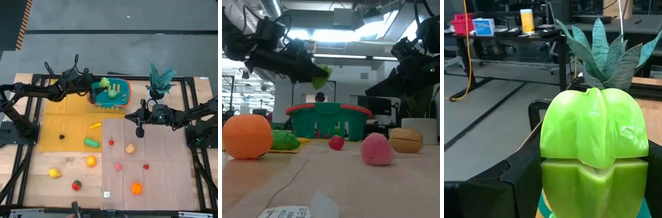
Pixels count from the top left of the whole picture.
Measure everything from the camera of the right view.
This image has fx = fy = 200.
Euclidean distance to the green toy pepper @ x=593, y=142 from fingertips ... 2.9 cm
